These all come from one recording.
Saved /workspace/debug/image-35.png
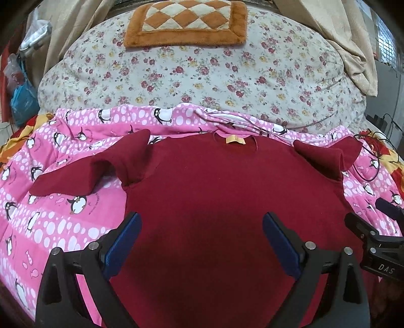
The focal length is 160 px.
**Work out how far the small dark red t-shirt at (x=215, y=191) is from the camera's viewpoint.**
21.7cm

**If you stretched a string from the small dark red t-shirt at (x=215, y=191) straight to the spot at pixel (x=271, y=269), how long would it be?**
12.9cm

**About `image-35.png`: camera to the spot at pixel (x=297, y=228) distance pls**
16.2cm

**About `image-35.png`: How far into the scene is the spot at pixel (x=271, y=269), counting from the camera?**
12.6cm

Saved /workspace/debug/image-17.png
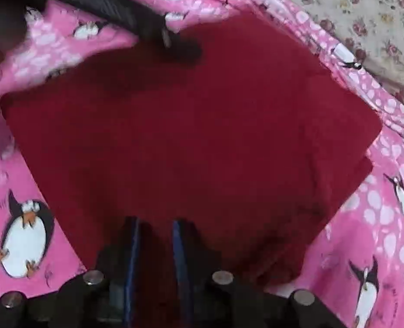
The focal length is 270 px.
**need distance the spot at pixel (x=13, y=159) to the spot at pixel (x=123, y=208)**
9.2cm

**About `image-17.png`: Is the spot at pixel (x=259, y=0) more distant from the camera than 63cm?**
Nope

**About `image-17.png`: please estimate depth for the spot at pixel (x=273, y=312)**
7.1cm

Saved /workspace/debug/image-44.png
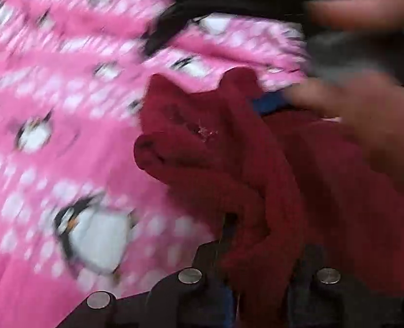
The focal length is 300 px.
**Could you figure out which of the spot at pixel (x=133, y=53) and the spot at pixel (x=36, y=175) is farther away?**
The spot at pixel (x=133, y=53)

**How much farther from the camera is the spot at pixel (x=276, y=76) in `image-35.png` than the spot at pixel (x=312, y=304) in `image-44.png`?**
32.6cm

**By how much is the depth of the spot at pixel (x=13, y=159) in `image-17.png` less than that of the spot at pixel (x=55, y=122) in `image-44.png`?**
9.0cm

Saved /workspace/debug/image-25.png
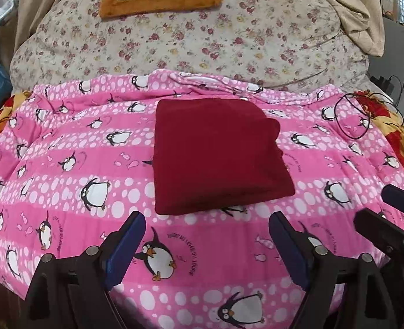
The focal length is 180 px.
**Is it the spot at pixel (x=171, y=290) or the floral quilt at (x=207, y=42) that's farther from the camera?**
The floral quilt at (x=207, y=42)

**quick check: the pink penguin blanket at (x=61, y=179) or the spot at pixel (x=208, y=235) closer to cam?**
The spot at pixel (x=208, y=235)

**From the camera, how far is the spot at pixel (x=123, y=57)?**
43.6cm

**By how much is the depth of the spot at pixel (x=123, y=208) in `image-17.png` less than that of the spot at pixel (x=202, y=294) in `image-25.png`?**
2.3cm

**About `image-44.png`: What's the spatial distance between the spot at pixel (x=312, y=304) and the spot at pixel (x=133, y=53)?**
39.0cm

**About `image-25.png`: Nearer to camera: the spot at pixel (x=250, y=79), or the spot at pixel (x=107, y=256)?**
The spot at pixel (x=107, y=256)

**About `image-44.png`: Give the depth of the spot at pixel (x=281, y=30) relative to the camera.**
38.7cm

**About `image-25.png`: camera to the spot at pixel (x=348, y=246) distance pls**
17.0cm

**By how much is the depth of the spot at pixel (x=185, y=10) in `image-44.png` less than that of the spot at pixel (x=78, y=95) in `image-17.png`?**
2.6cm

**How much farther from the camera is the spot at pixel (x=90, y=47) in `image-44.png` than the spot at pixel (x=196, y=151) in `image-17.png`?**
23.6cm

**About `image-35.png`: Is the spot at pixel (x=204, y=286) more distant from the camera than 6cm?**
Yep

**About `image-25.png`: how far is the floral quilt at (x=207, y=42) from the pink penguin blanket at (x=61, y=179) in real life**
51.6cm

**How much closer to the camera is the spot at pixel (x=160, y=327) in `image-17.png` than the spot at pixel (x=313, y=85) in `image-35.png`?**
29.8cm

